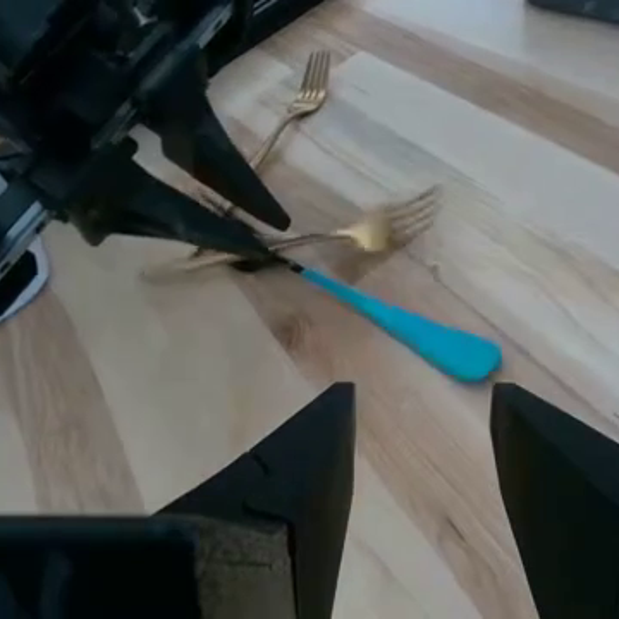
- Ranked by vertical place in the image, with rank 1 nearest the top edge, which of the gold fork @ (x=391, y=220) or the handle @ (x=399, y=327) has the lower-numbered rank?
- The gold fork
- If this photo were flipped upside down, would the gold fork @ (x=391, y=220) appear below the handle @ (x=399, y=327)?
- Yes
